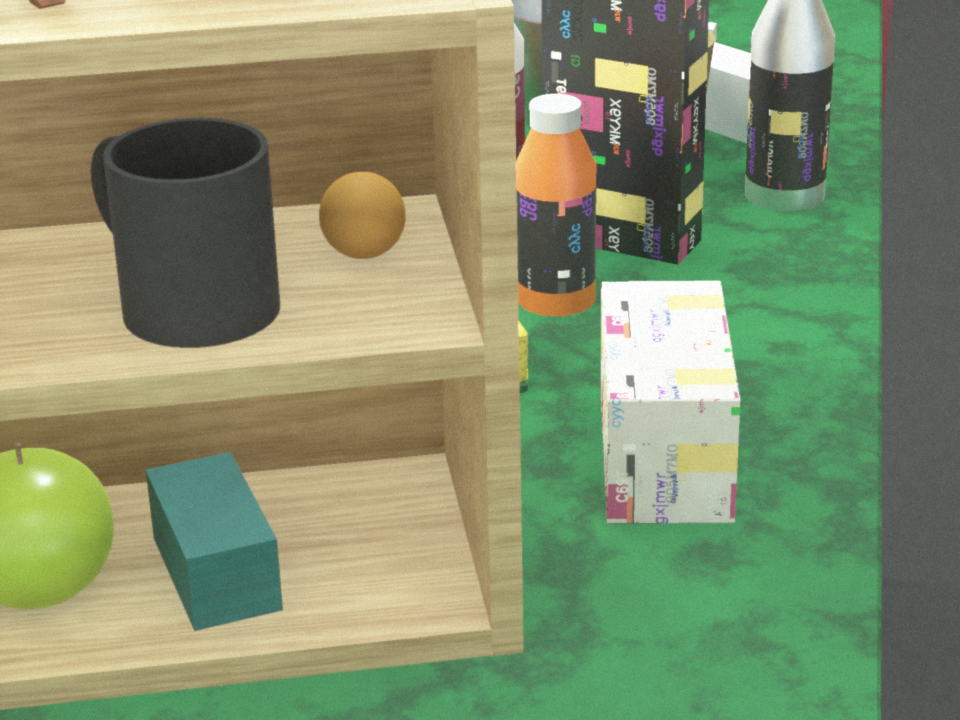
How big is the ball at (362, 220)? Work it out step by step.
Actual size: about 3.9 cm
Edges: (362, 172), (362, 258)
Size in pixels = 258 - 172 = 86 px
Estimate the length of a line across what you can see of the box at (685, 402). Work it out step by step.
Actual size: about 6.8 cm
Edges: (601, 402), (739, 402)
Size in pixels = 739 - 601 = 138 px
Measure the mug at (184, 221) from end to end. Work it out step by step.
Actual size: about 10.3 cm
Edges: (176, 119), (194, 347)
Size in pixels = sqrt((194 - 176)^2 + (347 - 119)^2) = 229 px
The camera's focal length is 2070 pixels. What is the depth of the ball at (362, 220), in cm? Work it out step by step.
Distance = focal length * actual size / size in pixels = 2070 * 3.9 / 86 = 93.9 cm
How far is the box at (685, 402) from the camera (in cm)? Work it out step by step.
Distance = focal length * actual size / size in pixels = 2070 * 6.8 / 138 = 102.0 cm
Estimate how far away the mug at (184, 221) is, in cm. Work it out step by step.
Distance = focal length * actual size / size in pixels = 2070 * 10.3 / 229 = 93.1 cm
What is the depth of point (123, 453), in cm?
105.8
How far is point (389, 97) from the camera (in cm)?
98.7
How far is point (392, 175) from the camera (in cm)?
100.6
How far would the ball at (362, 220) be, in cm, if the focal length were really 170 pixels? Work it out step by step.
Distance = focal length * actual size / size in pixels = 170 * 3.9 / 86 = 7.7 cm
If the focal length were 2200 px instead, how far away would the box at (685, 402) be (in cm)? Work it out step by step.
Distance = focal length * actual size / size in pixels = 2200 * 6.8 / 138 = 108.4 cm
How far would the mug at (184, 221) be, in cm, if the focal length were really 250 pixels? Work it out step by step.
Distance = focal length * actual size / size in pixels = 250 * 10.3 / 229 = 11.2 cm
